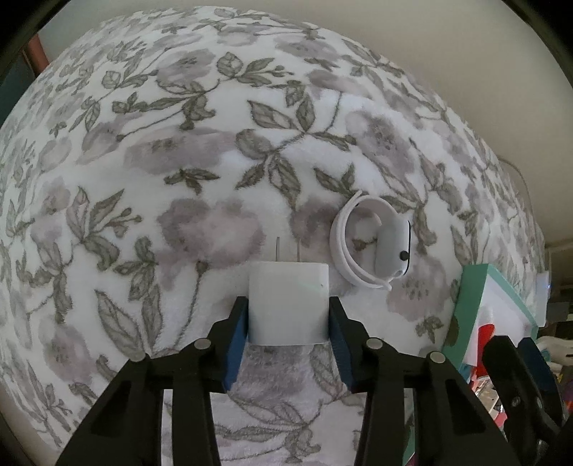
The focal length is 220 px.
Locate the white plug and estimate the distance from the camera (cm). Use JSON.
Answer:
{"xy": [288, 301], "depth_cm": 10.7}

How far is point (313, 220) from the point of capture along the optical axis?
142 mm

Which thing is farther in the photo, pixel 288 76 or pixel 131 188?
pixel 288 76

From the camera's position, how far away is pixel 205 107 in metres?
0.145

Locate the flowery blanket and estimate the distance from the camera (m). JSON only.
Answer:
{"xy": [179, 179], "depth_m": 0.131}

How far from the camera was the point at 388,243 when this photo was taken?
5.13 inches

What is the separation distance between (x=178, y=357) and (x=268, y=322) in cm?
4.9

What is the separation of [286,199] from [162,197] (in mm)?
83

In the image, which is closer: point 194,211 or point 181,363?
point 181,363

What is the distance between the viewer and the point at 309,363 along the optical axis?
0.418 feet

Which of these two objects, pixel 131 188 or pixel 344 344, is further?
pixel 131 188

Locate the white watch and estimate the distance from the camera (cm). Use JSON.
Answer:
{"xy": [372, 244], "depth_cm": 14.8}

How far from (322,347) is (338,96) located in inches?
8.11

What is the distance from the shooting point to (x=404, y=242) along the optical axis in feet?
0.385

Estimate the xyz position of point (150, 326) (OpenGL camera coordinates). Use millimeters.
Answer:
(-85, -51, -113)

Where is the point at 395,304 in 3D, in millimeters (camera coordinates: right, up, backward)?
(81, -43, -144)

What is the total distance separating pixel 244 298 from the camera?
0.115m

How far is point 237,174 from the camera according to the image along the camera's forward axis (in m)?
0.138

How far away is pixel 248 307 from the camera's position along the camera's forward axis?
0.109m

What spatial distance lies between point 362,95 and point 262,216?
16.6 centimetres
